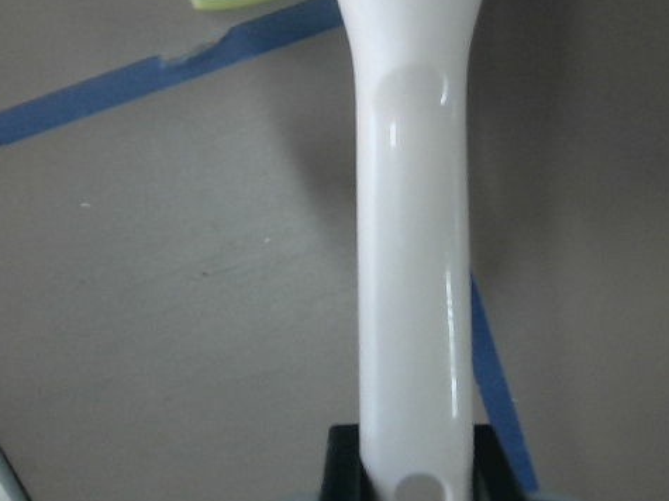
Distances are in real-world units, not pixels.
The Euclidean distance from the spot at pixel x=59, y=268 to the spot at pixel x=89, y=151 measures 41 mm.
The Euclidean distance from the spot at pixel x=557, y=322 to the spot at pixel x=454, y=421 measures 93 mm.
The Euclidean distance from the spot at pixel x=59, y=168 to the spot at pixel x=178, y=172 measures 37 mm.
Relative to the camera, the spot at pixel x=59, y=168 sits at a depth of 206 mm.
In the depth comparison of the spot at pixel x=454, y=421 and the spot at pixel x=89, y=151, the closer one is the spot at pixel x=454, y=421.
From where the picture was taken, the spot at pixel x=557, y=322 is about 214 mm away.
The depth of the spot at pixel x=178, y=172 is 205 mm.
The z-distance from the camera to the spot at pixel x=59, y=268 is 218 mm.
